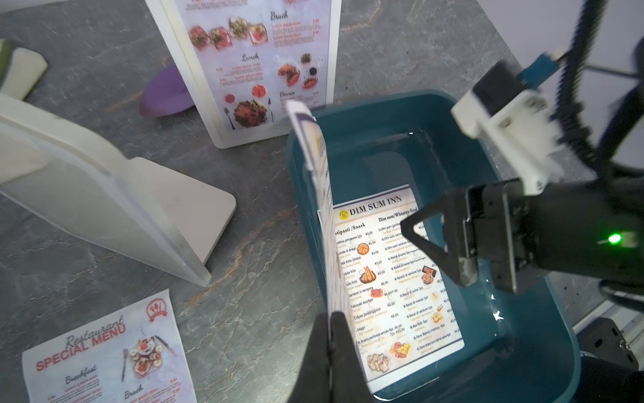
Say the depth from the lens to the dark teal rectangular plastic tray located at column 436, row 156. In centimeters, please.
about 35.4 cm
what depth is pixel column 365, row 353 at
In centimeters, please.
about 27.2 cm
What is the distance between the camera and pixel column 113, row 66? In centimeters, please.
about 32.3 cm
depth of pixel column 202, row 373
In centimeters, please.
about 24.6 cm
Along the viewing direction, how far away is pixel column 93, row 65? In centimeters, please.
about 31.9 cm
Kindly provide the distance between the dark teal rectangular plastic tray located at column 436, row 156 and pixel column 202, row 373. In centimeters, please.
about 40.5 cm
